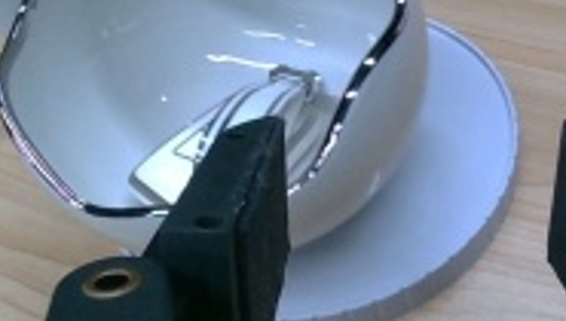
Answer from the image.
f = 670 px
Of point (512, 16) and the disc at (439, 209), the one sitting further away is point (512, 16).
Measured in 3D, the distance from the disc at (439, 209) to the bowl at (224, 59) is 103 millimeters.
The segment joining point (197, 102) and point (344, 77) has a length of 61 millimeters.
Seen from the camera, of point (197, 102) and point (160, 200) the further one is point (197, 102).
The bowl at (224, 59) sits 267 millimeters from the camera.
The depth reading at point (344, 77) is 243 millimeters.
